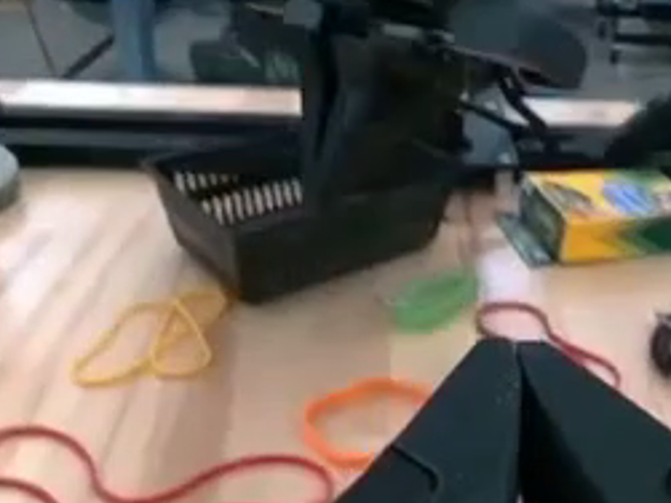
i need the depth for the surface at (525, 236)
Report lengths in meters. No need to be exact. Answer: Roughly 0.53 meters.
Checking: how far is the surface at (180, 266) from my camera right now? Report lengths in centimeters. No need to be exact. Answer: 51 centimeters.
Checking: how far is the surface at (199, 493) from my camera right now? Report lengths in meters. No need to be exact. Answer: I'd say 0.35 meters.
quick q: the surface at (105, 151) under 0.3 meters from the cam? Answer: No
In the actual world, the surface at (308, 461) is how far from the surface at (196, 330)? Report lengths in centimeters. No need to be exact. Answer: They're about 11 centimeters apart.
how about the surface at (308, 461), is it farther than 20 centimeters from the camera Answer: Yes
